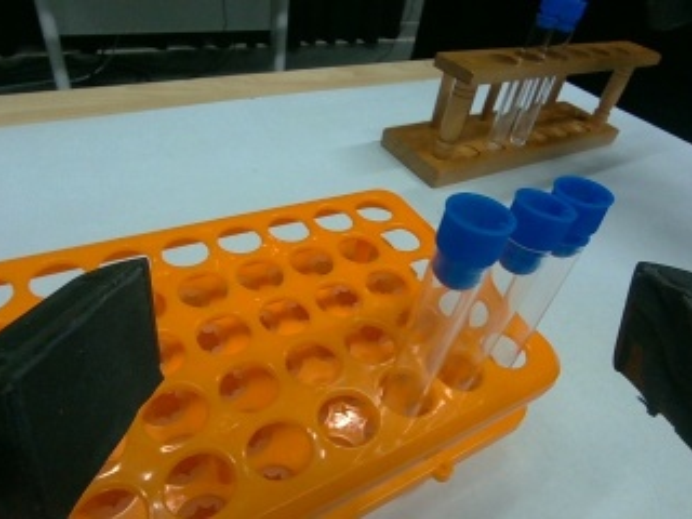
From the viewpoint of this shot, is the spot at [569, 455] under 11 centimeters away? nope
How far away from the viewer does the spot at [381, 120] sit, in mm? 419 millimeters
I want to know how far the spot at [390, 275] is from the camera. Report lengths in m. 0.196 meters
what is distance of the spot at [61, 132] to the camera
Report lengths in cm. 32.5 centimeters
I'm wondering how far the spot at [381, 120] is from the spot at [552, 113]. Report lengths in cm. 17.5 centimeters
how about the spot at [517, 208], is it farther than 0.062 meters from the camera yep
